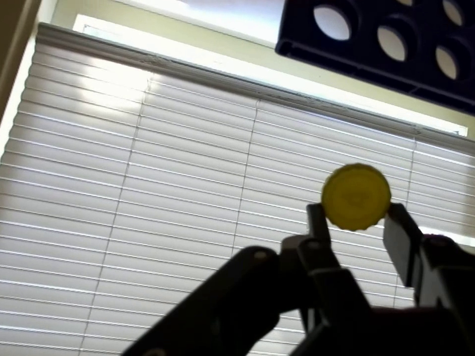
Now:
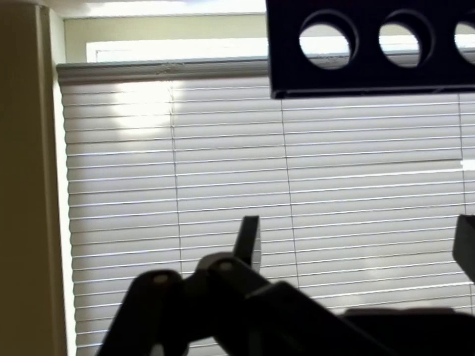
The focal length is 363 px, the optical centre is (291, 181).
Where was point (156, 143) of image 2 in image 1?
[118, 126]
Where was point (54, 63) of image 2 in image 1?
[38, 20]
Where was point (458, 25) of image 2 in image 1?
[441, 43]
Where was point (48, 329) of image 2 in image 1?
out of view
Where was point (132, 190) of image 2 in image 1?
[76, 166]
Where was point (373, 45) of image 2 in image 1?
[371, 33]
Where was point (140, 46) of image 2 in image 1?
[131, 33]
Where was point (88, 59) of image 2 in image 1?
[74, 29]
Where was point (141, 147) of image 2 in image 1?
[101, 125]
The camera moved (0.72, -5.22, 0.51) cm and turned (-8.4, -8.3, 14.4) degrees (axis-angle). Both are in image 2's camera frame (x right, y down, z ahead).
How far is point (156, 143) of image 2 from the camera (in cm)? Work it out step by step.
Match in image 1: (118, 126)
Lens distortion: small
Without the rotation = (118, 126) rotated by (8.4, 8.3, -14.4) degrees = (161, 113)
Parallax in y = 113 − 143 = -30 px
Pixels from centre = 113 − 181 = -68 px
Depth = (focal length × move down − pixels from centre × move ahead) ÷ parallax = (363 × (-5.22) − (-68) × 0.51) ÷ (-30) = (-1894.86 − (-34.68)) ÷ (-30) = -1860.18 ÷ (-30) = 62.0 cm
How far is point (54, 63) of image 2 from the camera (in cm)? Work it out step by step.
Match in image 1: (38, 20)
Lens distortion: small
Without the rotation = (38, 20) rotated by (8.4, 8.3, -14.4) degrees = (60, 33)
Parallax in y = 33 − 63 = -30 px
Pixels from centre = 33 − 181 = -148 px
Depth = (focal length × move down − pixels from centre × move ahead) ÷ parallax = (363 × (-5.22) − (-148) × 0.51) ÷ (-30) = (-1894.86 − (-75.48)) ÷ (-30) = -1819.38 ÷ (-30) = 60.6 cm
